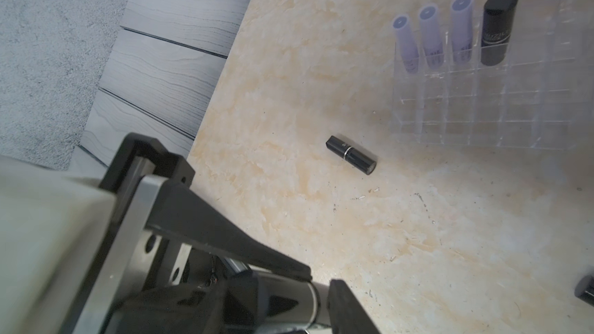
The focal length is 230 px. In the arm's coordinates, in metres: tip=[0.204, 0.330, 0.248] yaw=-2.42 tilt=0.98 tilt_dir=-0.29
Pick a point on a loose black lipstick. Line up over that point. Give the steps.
Loose black lipstick: pixel (350, 155)
Spot straight below the gripper: (403, 254)
Error right in the picture ≈ -0.044 m
Error up in the picture ≈ 0.116 m
Picture right, in the arm's axes = (cos(yaw), sin(yaw)) = (cos(-2.42), sin(-2.42)) = (-0.751, -0.661)
Picture up, in the arm's axes = (-sin(yaw), cos(yaw)) = (0.661, -0.751)
Move = error right · picture right + error up · picture up = -0.044 · (-0.751, -0.661) + 0.116 · (0.661, -0.751) = (0.110, -0.058) m
Goal = tip + move = (0.204, 0.330) + (0.110, -0.058) = (0.314, 0.272) m
Distance to move = √(0.110² + (-0.058)²) = 0.124 m
Lined up before the move (within 0.02 m)? 0.124 ≥ 0.02, so no
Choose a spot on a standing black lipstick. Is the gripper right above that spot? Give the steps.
Standing black lipstick: pixel (498, 26)
Spot straight below the gripper: (403, 254)
Error right in the picture ≈ 0.115 m
Error up in the picture ≈ 0.180 m
Picture right, in the arm's axes = (cos(yaw), sin(yaw)) = (cos(-2.42), sin(-2.42)) = (-0.751, -0.661)
Picture up, in the arm's axes = (-sin(yaw), cos(yaw)) = (0.661, -0.751)
Move = error right · picture right + error up · picture up = 0.115 · (-0.751, -0.661) + 0.180 · (0.661, -0.751) = (0.033, -0.211) m
Goal = tip + move = (0.204, 0.330) + (0.033, -0.211) = (0.237, 0.119) m
Distance to move = √(0.033² + (-0.211)²) = 0.214 m
Lined up (within 0.02 m)? 0.214 ≥ 0.02, so no
